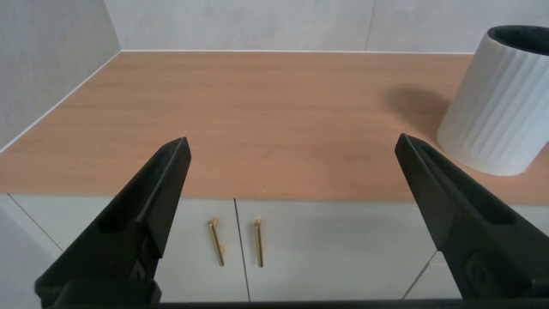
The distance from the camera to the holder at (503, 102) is 400 millimetres.
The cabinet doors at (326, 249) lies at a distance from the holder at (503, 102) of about 388 millimetres.
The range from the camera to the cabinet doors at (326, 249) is 572 millimetres.
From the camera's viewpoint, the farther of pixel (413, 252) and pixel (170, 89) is pixel (170, 89).
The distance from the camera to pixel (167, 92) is 683 millimetres.
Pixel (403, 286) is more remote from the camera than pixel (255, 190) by 263 millimetres.
